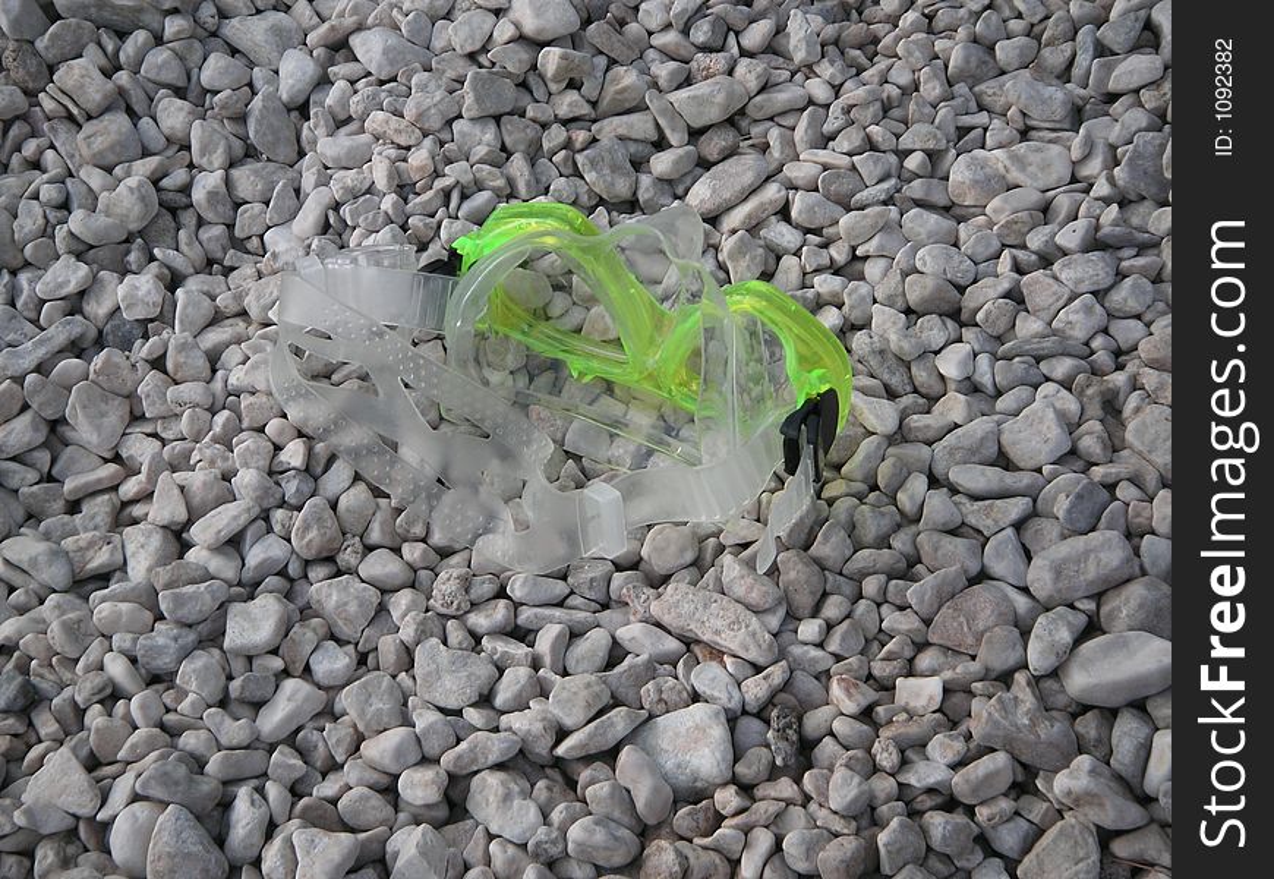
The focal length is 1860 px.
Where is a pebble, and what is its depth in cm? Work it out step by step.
Location: (713, 621)
Edges: (658, 598), (778, 651)
Size in the image = sqrt((778 - 658)**2 + (651 - 598)**2) = 131 px
Actual size ~ 4.9 cm
Depth = focal length * actual size / size in the image = 1860 * 4.9 / 131 = 69.6 cm
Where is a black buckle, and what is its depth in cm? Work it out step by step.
Location: (810, 431)
Edges: (790, 475), (831, 388)
Size in the image = sqrt((831 - 790)**2 + (475 - 388)**2) = 96 px
Actual size ~ 3.7 cm
Depth = focal length * actual size / size in the image = 1860 * 3.7 / 96 = 71.7 cm
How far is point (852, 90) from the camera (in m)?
0.857
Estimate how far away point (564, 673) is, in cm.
68.8
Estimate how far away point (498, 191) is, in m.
0.833
